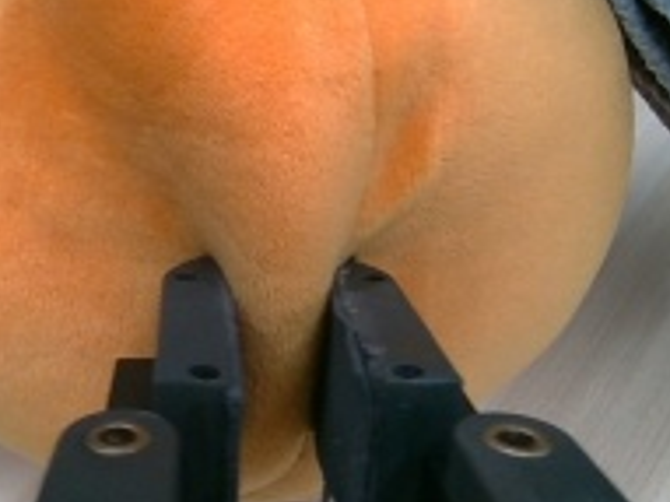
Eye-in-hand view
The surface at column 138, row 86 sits 3.5 inches from the camera.
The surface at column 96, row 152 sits 3.7 inches from the camera.
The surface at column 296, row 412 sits 3.9 inches from the camera.
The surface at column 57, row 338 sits 3.9 inches from the camera.
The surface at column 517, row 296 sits 4.9 inches from the camera.
